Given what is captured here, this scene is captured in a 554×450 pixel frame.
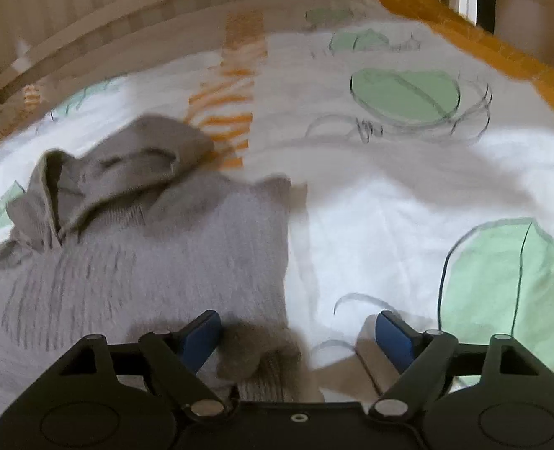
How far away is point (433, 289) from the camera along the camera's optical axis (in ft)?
0.48

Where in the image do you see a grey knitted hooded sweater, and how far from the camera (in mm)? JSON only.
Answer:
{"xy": [151, 259], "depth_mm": 205}

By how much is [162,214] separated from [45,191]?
0.17m

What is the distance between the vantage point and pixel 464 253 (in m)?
0.16

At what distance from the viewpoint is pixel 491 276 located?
14.5 cm

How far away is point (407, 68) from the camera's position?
344 mm

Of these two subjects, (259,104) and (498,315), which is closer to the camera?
(498,315)

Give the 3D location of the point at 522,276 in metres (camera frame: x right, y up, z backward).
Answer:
(0.143, -0.028, -0.139)

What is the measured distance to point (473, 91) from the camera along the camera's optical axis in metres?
0.27

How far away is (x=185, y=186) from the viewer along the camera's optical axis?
23.9 centimetres

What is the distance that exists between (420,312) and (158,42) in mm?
944

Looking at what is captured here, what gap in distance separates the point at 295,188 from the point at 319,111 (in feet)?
0.40

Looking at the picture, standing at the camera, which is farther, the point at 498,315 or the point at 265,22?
the point at 265,22

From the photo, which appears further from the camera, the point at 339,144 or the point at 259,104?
the point at 259,104

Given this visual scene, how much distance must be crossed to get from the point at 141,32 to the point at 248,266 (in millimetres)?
1014

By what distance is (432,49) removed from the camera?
1.266 feet

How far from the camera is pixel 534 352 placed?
0.11 metres

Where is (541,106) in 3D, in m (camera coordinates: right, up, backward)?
(0.282, 0.137, -0.230)
